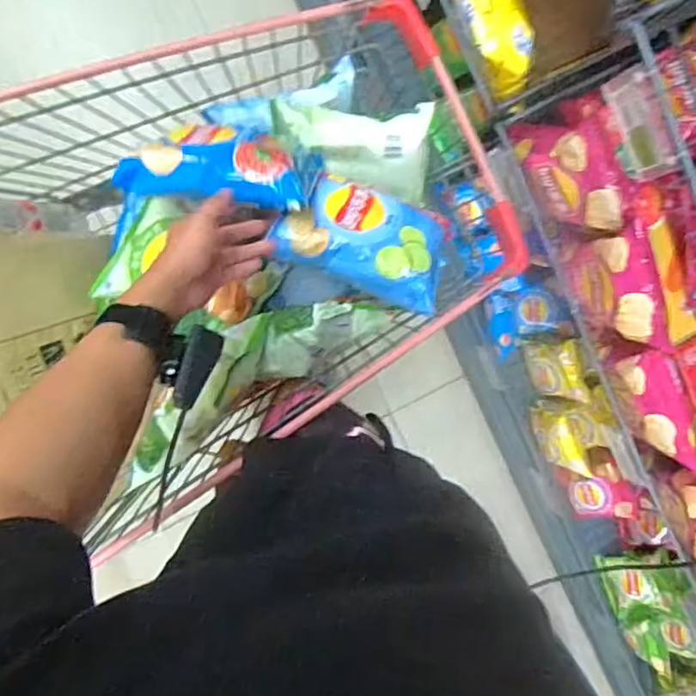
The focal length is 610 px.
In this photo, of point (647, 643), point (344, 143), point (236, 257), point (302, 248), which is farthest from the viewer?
point (647, 643)

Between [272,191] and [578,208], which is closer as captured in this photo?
[272,191]

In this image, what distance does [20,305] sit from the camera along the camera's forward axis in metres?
0.69

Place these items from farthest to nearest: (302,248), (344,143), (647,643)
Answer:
1. (647,643)
2. (344,143)
3. (302,248)

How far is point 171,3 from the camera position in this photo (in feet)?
4.19

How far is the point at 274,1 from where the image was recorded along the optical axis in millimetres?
1321

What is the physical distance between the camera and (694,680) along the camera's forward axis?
124.2 cm

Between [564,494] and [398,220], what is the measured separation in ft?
2.63

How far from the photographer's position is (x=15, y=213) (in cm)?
77.9

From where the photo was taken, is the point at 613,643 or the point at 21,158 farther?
the point at 613,643

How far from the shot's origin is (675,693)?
123.8cm

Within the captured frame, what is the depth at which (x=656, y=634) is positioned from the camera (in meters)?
1.21

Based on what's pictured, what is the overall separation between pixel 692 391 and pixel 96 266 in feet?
2.79

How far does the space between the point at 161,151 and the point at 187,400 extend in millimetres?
281

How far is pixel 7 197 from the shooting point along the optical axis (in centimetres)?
78.3

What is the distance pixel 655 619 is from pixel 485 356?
62.8 centimetres

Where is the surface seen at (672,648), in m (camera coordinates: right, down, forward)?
(0.661, 0.612, 1.233)

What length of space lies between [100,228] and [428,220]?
19.86 inches

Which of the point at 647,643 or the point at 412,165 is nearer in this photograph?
the point at 412,165

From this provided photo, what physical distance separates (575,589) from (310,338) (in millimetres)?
1000

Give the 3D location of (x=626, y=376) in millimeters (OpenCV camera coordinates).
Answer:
(368, 38, 799)

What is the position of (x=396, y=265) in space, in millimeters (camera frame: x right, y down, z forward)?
(52, -88, 649)

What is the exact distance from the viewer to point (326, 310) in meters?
0.68
